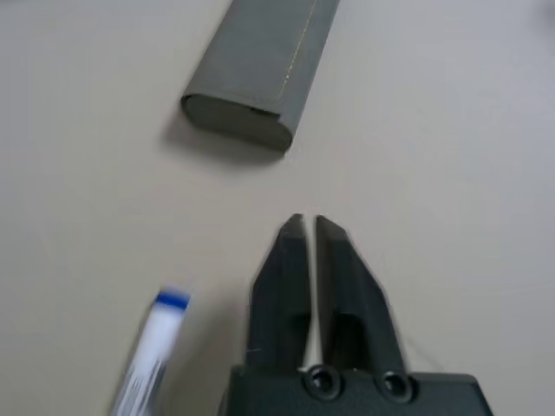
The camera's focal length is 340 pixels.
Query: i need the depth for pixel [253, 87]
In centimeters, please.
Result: Close to 17.4 cm.
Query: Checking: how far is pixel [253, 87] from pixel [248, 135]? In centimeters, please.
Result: Just about 2.6 cm.
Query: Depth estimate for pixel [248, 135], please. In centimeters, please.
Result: Around 18.7 cm.
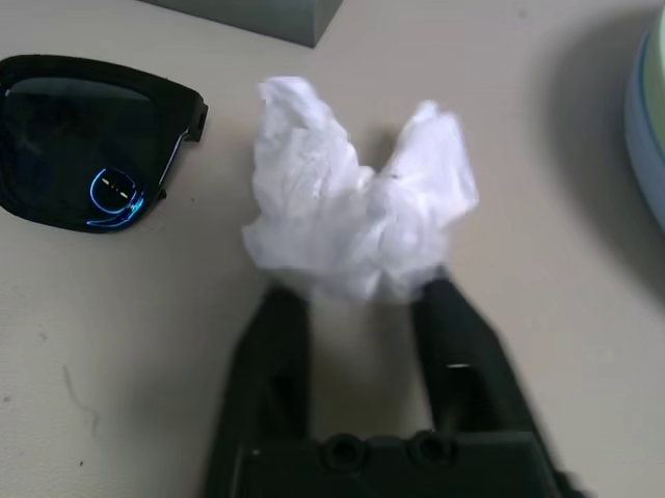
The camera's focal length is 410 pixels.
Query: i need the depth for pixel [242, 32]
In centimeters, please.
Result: Close to 18.2 cm.
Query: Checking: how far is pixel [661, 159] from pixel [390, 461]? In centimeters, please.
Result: Just about 12.8 cm.
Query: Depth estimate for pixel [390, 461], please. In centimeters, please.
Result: Around 5.9 cm.
